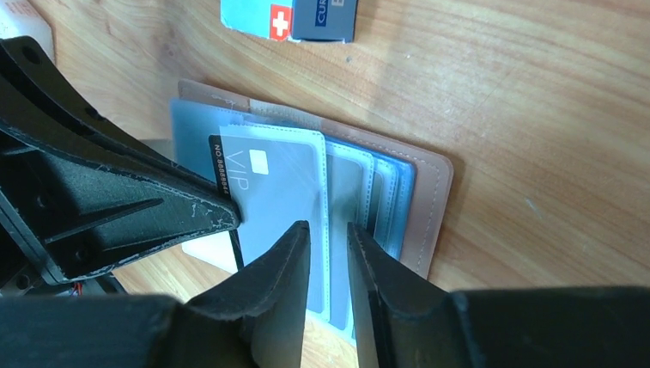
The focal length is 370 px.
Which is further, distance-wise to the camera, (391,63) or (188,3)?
(188,3)

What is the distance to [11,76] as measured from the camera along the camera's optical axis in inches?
5.97

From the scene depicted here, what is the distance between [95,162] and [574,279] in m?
0.18

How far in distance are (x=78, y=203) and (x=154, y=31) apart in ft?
0.38

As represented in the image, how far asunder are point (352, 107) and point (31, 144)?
0.403 feet

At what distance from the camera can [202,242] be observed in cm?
24.6

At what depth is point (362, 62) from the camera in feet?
0.46

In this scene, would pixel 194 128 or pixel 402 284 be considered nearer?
pixel 402 284

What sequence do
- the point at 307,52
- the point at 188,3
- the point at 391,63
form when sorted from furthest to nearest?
the point at 188,3 → the point at 307,52 → the point at 391,63

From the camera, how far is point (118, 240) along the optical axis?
0.568ft

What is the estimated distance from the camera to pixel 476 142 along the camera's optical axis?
0.399 ft

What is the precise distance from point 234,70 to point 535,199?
14.7cm

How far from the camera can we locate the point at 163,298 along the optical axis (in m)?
0.04

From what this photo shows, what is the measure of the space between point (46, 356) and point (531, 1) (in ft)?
0.41

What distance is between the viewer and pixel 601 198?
0.10 meters

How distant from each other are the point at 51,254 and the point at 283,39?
134 mm

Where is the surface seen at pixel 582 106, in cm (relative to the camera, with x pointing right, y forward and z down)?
(7.2, 10.1, -2.2)

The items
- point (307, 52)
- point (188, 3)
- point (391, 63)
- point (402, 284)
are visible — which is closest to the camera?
point (402, 284)

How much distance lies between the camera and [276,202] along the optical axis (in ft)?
0.55

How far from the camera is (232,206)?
0.575 ft

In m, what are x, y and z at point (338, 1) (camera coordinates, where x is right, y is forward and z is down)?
(0.005, 0.126, -0.062)

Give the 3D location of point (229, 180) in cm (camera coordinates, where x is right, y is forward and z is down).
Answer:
(-4.5, 17.4, -0.1)

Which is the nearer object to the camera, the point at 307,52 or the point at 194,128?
the point at 307,52
